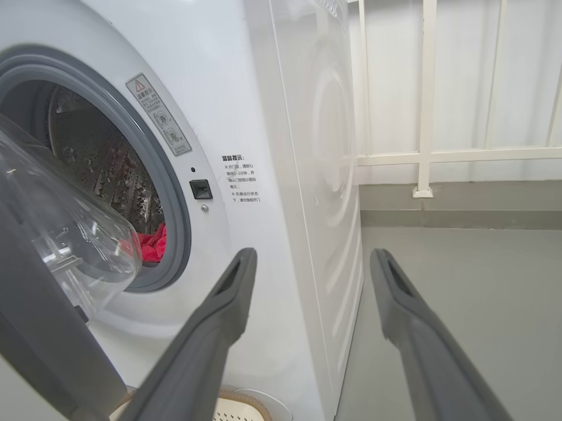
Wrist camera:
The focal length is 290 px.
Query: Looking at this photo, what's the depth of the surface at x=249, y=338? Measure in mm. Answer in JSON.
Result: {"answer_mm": 381}
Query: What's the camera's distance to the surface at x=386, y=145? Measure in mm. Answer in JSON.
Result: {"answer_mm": 1044}
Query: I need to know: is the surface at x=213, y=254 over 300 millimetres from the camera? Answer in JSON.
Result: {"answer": true}
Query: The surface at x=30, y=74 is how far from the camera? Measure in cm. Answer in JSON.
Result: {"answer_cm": 32.2}
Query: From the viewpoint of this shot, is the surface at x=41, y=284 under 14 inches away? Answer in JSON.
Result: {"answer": true}
